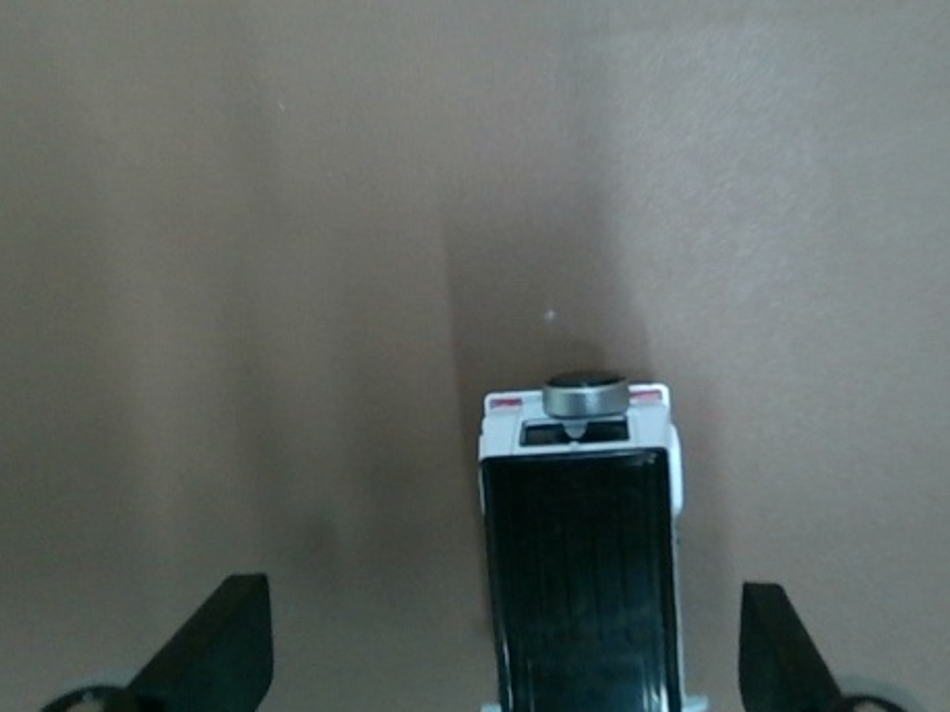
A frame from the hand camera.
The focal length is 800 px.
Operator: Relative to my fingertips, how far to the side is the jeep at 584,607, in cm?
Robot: 1.5 cm right.
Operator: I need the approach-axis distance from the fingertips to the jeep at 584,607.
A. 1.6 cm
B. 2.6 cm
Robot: A. 1.6 cm
